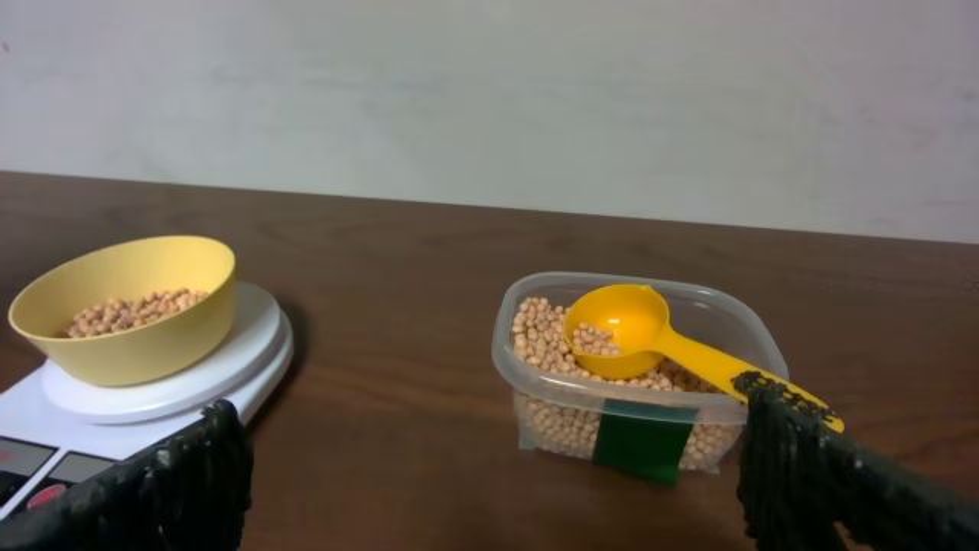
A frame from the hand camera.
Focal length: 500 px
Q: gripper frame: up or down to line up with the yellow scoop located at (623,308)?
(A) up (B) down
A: (B) down
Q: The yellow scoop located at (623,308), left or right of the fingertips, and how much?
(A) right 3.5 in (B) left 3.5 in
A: (A) right 3.5 in
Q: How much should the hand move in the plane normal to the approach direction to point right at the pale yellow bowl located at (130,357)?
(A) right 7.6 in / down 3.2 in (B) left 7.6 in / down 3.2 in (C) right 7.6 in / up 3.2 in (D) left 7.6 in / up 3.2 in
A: (B) left 7.6 in / down 3.2 in
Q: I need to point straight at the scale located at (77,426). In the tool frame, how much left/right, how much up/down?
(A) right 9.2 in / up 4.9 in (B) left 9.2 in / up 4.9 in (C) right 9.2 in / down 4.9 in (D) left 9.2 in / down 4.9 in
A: (D) left 9.2 in / down 4.9 in
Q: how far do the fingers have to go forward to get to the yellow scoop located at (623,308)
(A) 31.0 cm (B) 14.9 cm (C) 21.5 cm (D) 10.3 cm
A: (C) 21.5 cm
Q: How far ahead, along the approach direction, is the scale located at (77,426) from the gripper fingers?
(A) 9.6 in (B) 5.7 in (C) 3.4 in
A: (B) 5.7 in
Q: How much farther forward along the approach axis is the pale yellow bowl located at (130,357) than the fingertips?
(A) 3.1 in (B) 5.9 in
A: (B) 5.9 in
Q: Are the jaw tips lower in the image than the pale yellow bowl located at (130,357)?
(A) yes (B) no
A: (A) yes
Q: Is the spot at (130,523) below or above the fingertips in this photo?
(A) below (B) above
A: (A) below
